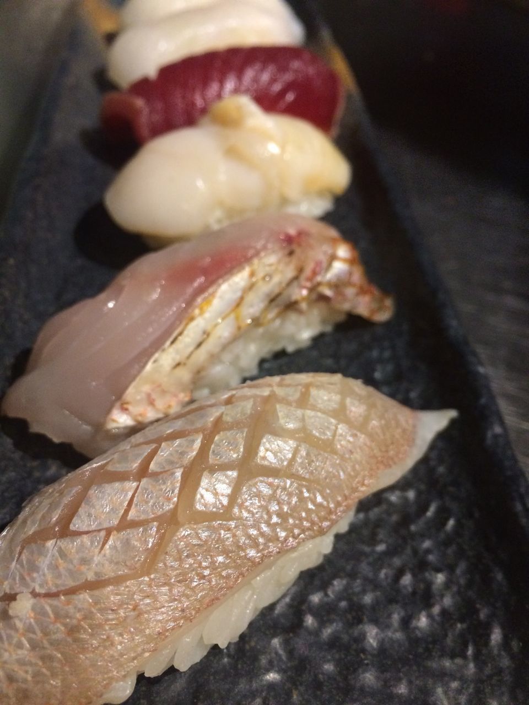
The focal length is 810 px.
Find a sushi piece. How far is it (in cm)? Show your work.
Position in the image: (227, 173)
Edges: (104, 199), (339, 152)
Size in the image = √((339 - 104)² + (199 - 152)²) = 240 px
Real size ≈ 5.9 cm
Distance from the camera = focal length × real size / size in the image = 810 × 5.9 / 240 = 19.9 cm
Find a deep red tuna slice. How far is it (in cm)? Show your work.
Position in the image: (221, 80)
Edges: (103, 108), (335, 76)
Size in the image = √((335 - 103)² + (108 - 76)²) = 234 px
Real size ≈ 6.5 cm
Distance from the camera = focal length × real size / size in the image = 810 × 6.5 / 234 = 22.5 cm
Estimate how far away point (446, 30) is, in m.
0.274
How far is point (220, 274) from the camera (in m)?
0.170
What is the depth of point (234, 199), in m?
0.199
